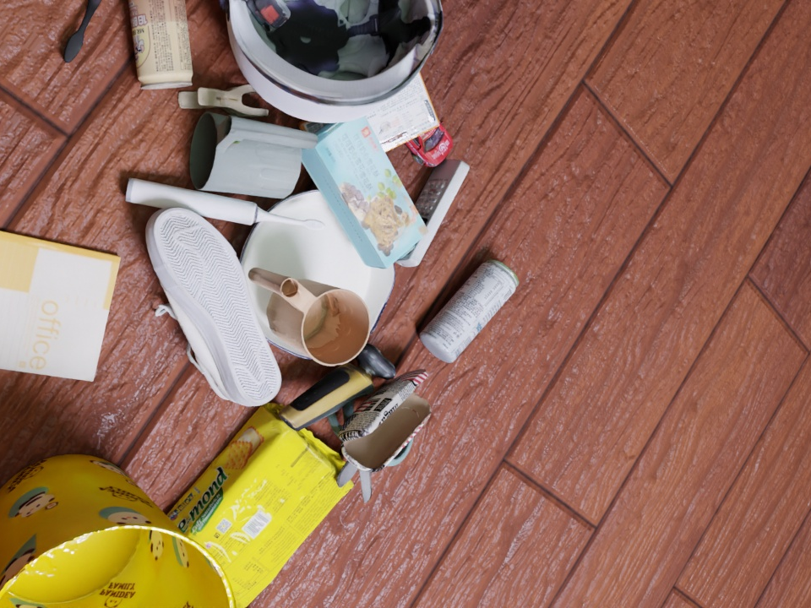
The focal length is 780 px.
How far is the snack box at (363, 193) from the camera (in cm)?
89.5
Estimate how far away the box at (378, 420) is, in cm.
95.6
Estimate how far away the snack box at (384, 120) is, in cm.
91.8
